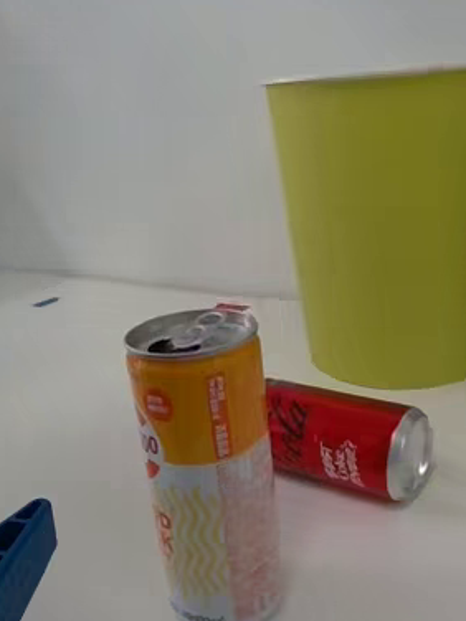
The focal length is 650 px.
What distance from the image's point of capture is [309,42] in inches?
23.91

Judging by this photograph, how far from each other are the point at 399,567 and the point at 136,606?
124mm

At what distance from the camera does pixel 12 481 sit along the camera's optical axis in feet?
1.381

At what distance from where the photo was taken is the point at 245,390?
24.5cm

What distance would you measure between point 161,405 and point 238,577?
8.3cm

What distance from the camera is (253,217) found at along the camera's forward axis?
2.336ft

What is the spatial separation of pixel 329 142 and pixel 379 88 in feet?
0.163

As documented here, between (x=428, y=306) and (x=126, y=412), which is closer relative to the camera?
(x=428, y=306)

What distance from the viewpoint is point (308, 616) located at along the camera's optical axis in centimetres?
27.9

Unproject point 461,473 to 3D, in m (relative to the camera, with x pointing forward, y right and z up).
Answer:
(0.367, 0.134, -0.096)

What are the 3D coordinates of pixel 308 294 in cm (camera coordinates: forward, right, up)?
(51.1, 6.0, 1.2)

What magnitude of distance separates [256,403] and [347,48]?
0.445 m

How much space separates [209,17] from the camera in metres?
0.660

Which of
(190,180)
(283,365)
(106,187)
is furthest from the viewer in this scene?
(106,187)

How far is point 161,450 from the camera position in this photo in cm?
24.9

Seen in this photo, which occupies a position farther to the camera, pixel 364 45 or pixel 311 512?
pixel 364 45

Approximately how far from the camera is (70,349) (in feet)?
2.117
